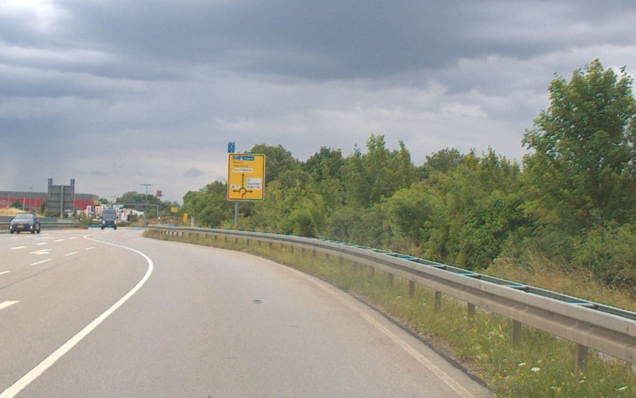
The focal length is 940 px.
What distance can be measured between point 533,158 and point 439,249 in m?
7.16

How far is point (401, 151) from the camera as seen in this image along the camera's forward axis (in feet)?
129

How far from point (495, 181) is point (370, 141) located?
429 inches

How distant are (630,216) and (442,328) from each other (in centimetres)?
1077

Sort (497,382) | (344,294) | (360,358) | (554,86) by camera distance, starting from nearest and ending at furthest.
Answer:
(497,382) → (360,358) → (344,294) → (554,86)

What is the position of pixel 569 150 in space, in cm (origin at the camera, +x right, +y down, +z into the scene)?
(560, -102, 2154)

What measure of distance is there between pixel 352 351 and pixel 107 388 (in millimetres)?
3257

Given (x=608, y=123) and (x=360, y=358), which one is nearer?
(x=360, y=358)

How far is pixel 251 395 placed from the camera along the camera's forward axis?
7.92m

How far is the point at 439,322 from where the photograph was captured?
40.5ft

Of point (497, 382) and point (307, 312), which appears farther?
point (307, 312)

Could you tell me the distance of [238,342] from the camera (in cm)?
1110

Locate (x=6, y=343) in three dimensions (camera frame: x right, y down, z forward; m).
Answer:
(-3.62, 1.60, 10.77)

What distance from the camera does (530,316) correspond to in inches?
366

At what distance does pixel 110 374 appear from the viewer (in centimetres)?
881

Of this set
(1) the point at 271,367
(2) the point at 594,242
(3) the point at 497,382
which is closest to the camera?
(3) the point at 497,382

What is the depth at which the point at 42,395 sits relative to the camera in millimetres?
7705

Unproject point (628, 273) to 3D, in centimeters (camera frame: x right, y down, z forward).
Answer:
(577, 131, 1803)

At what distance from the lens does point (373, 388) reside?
27.0ft

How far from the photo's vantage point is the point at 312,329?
12.4m

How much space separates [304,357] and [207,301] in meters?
6.26

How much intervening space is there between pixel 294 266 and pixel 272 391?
1856 cm

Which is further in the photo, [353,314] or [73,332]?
[353,314]
